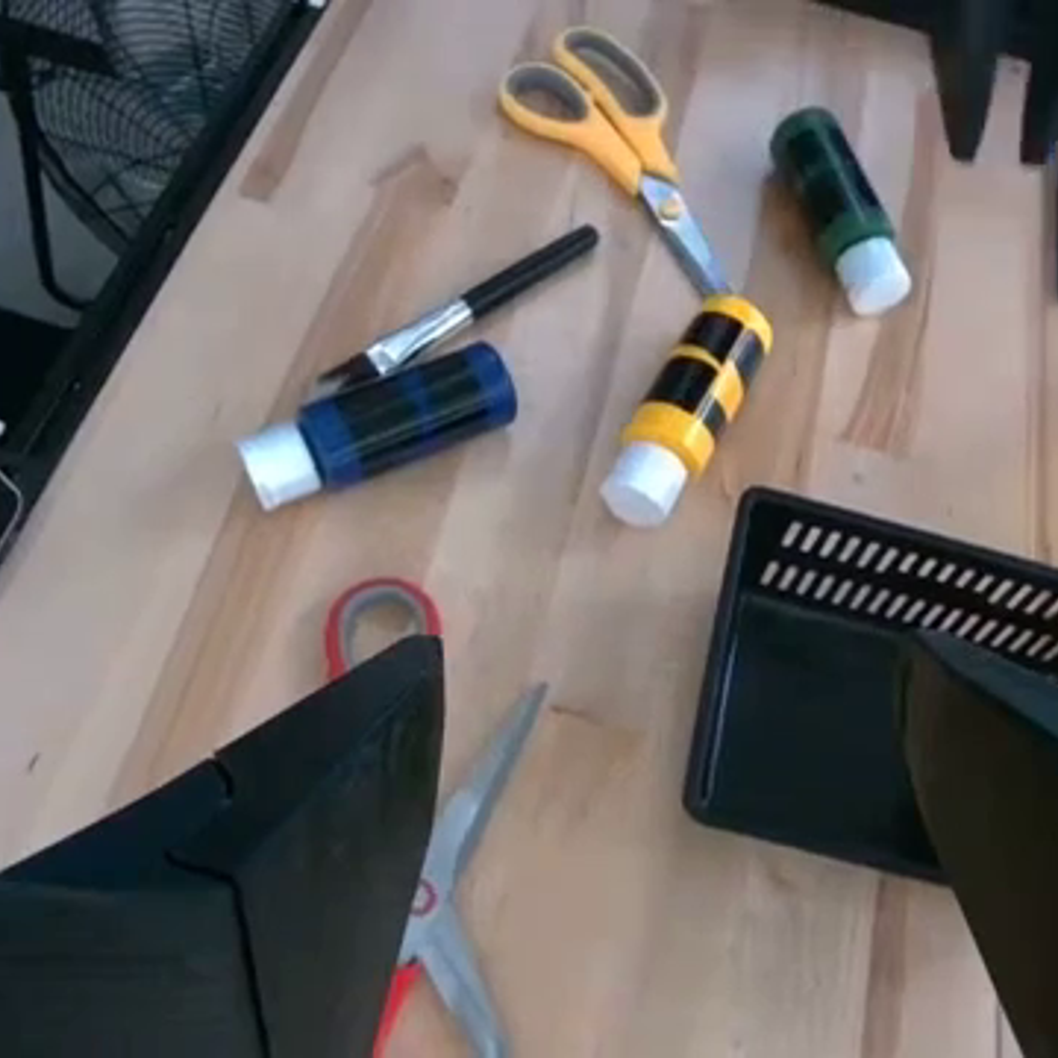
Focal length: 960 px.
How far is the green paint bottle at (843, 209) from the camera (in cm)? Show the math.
Actual span ~ 3.0 cm
Edges: (812, 225), (875, 194)
Span in pixels = sqrt((875 - 812)**2 + (225 - 194)**2) = 70 px
Depth = focal length * actual span / span in pixels = 960 * 3.0 / 70 = 41.1 cm
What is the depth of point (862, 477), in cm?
39.0
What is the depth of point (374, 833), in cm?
8.2
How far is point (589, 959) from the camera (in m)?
0.297
